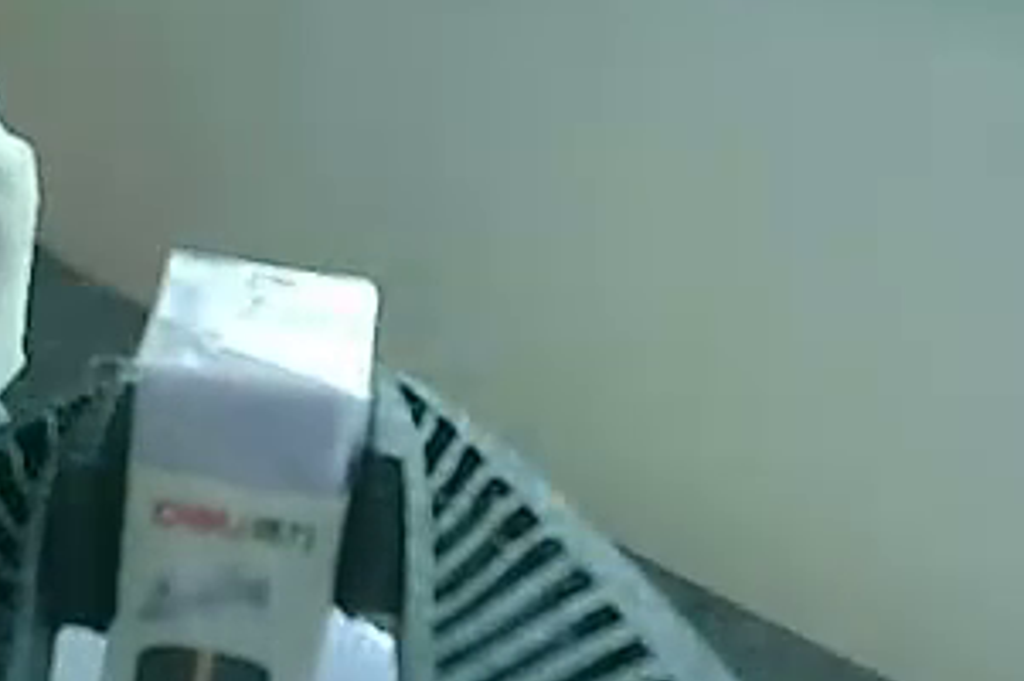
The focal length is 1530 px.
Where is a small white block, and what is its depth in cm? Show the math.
Location: (226, 618)
Endpoints: (115, 593), (332, 618)
Apparent span = sqrt((332 - 115)^2 + (618 - 593)^2) = 218 px
Physical span ≈ 1.7 cm
Distance from the camera = focal length * physical span / apparent span = 1530 * 1.7 / 218 = 11.9 cm
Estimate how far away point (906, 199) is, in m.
0.445
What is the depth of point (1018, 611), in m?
0.444
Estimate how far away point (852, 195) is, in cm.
45.6
